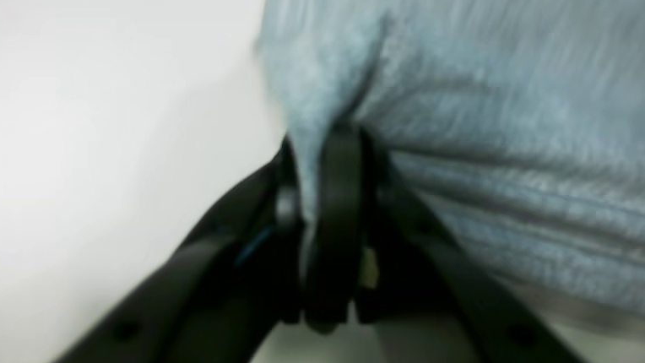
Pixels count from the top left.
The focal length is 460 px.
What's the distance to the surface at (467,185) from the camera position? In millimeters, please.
About 140 millimetres

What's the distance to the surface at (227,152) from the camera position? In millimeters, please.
About 139 millimetres

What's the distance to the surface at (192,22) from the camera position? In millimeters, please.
About 133 millimetres

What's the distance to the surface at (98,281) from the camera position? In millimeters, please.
About 133 millimetres

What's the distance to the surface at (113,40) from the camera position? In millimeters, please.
About 128 millimetres

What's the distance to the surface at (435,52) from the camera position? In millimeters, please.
About 135 millimetres

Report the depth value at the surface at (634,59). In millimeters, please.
About 159 millimetres

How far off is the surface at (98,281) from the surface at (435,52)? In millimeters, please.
About 119 millimetres

